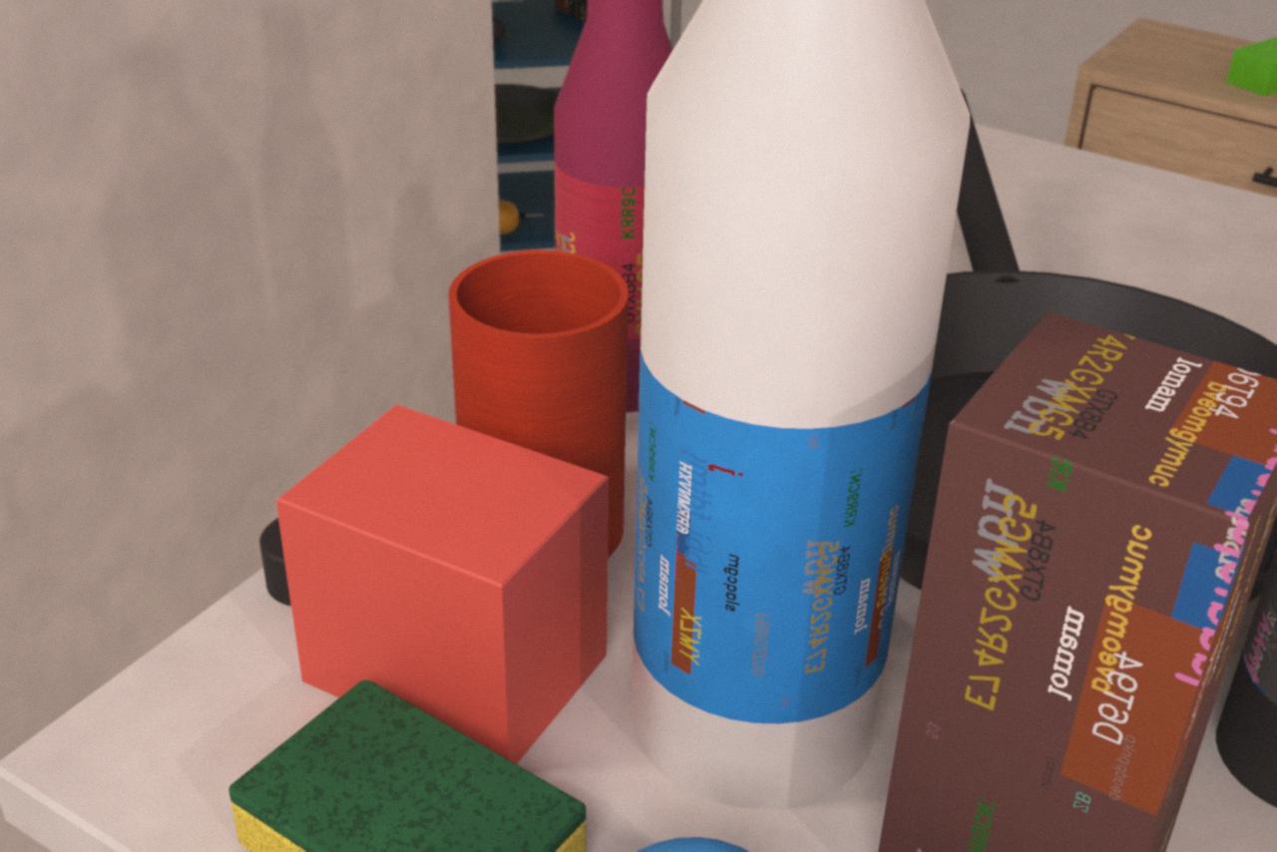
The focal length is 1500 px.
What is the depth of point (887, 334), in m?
0.407
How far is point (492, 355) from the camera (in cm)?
54.6
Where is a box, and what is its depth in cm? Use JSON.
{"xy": [450, 576], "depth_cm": 47.7}
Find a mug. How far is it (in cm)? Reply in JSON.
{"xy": [546, 372], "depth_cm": 54.6}
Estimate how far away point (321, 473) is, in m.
0.514
